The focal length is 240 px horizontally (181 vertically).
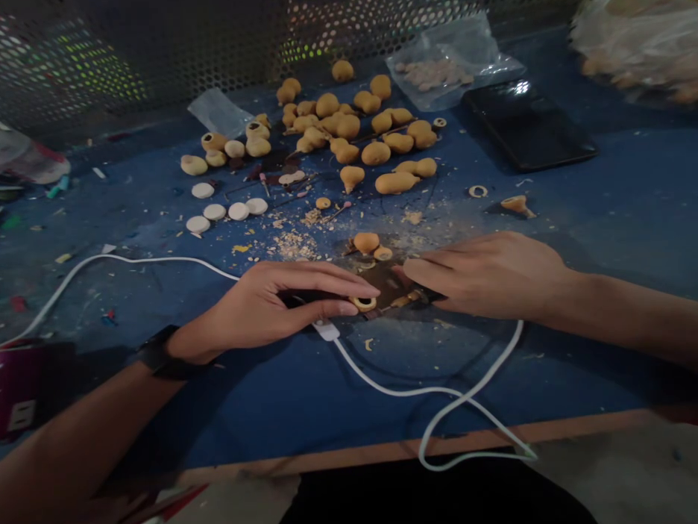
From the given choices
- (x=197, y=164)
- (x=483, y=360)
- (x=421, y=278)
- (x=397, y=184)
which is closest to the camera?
(x=421, y=278)

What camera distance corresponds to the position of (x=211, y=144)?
11.40 inches

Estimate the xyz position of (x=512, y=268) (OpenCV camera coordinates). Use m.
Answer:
(0.104, 0.006, 0.162)

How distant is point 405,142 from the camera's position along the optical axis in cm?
27.8

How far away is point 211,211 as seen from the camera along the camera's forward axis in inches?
10.54

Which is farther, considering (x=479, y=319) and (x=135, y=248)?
(x=135, y=248)

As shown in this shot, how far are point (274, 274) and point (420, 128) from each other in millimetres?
278

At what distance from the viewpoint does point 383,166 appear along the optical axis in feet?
0.946

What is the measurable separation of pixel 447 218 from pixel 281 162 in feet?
0.721

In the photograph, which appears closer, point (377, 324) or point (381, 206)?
point (377, 324)

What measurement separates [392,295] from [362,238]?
77 mm

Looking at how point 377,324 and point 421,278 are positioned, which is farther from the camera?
point 377,324

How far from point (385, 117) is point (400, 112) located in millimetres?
20

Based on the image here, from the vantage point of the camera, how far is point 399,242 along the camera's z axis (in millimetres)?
247

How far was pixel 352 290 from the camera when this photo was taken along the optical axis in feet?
0.558

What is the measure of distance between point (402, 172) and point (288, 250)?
0.162 metres

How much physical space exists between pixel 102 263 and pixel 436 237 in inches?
15.17

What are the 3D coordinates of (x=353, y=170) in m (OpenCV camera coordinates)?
(0.004, -0.130, 0.262)

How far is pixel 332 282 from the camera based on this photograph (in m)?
0.167

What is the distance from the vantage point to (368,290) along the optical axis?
17.3 cm

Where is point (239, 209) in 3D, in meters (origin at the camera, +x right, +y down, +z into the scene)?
(-0.126, -0.080, 0.262)

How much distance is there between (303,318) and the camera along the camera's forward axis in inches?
6.81

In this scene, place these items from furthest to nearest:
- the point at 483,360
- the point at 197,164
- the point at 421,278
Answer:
the point at 197,164, the point at 483,360, the point at 421,278
